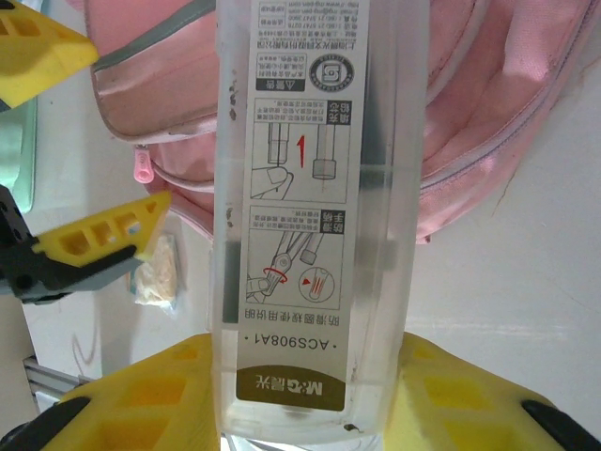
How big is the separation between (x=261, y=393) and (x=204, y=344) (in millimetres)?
19

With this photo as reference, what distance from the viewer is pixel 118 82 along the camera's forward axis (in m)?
0.224

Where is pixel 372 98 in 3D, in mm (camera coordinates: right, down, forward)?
(14, -24, 70)

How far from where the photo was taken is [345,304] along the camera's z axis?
0.071 m

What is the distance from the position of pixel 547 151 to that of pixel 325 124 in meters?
0.190

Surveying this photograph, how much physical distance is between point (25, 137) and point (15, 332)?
0.436 m

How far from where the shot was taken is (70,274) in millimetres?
157

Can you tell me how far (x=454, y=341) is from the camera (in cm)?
25.4

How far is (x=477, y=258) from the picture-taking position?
0.236m

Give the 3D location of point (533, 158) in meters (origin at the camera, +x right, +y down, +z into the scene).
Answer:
(0.134, -0.038, 0.208)

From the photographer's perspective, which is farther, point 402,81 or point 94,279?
point 94,279

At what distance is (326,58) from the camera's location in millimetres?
70

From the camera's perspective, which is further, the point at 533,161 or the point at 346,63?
the point at 533,161

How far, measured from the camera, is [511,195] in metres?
0.218

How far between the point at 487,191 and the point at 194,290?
0.975ft

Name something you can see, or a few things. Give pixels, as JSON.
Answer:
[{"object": "bag", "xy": [488, 103]}, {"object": "clear plastic box", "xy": [310, 216]}]

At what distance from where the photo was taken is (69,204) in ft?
1.646

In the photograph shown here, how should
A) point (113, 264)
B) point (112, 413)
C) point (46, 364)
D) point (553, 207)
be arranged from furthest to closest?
point (46, 364), point (553, 207), point (113, 264), point (112, 413)
